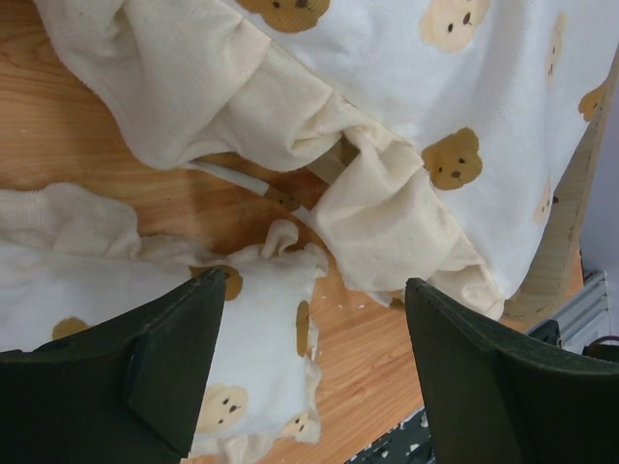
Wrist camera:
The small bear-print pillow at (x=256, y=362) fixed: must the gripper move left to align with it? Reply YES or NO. YES
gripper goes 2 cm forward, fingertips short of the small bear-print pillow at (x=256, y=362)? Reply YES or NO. NO
